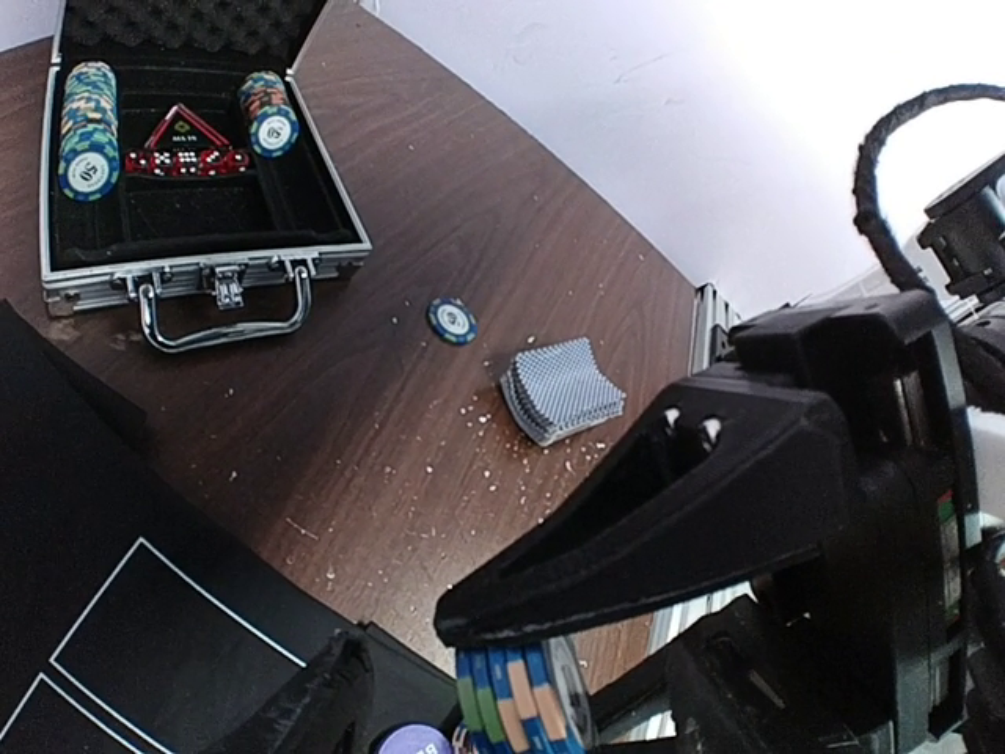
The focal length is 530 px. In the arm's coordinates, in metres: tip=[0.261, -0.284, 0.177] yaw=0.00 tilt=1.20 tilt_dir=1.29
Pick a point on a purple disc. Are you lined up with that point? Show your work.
Purple disc: at (416, 734)
Spot straight below the gripper: (523, 662)
Error right in the image ≈ 0.050 m (measured in the arm's xy plane; from this camera angle, the point appears left of the landing spot)
Error up in the image ≈ -0.012 m
Image right, in the arm's axes = (cos(yaw), sin(yaw)) = (cos(0.00), sin(0.00)) = (1.000, 0.000)
Image up, in the arm's axes = (-sin(yaw), cos(yaw)) = (0.000, 1.000)
Move = error right × image right + error up × image up = 0.050 × (1.000, 0.000) + (-0.012) × (0.000, 1.000) = (0.050, -0.012) m
New position = tip + move = (0.261, -0.284) + (0.050, -0.012) = (0.311, -0.296) m
Length of the move = √(0.050² + (-0.012)²) = 0.051 m
Lined up (within 0.02 m)? 0.051 ≥ 0.02, so no
